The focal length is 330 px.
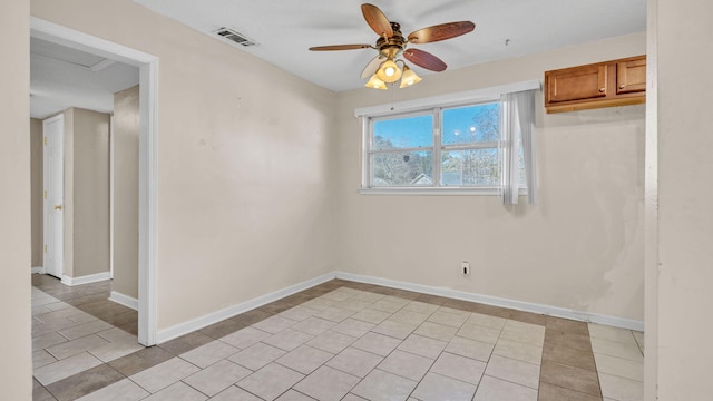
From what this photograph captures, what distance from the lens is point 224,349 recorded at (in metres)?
2.62

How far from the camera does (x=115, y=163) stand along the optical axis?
3.72 m

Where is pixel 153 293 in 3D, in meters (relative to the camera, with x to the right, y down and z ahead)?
(-1.64, 0.75, 2.69)

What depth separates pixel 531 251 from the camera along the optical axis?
11.4 feet

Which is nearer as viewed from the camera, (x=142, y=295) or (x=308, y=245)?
(x=142, y=295)

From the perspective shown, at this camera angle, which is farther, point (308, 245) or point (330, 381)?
point (308, 245)

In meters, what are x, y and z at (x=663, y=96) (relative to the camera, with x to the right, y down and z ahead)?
(0.69, -0.23, 0.75)

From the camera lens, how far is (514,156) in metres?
3.45

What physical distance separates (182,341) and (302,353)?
1.04 meters

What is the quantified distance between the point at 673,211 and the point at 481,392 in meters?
1.77

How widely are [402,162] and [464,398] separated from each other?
2.98 meters

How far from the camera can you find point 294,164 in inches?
163

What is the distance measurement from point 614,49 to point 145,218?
14.4ft

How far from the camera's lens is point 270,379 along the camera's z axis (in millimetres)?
2201

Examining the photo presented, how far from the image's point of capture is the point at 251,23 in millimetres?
2865

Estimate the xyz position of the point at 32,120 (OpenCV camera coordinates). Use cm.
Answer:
(-498, -123, 512)

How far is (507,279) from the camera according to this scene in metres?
3.61

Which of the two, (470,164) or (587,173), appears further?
(470,164)

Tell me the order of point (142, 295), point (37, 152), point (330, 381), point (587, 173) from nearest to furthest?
1. point (330, 381)
2. point (142, 295)
3. point (587, 173)
4. point (37, 152)

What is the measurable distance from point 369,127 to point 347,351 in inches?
119

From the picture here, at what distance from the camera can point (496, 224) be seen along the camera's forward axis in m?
3.65

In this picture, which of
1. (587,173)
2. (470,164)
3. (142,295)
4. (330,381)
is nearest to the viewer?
(330,381)

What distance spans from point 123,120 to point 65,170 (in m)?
1.75
